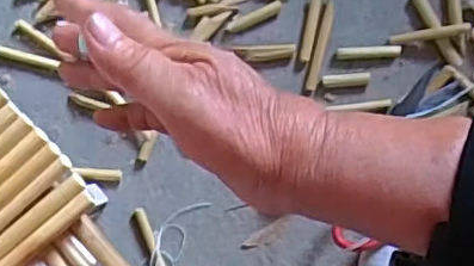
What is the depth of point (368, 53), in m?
0.524
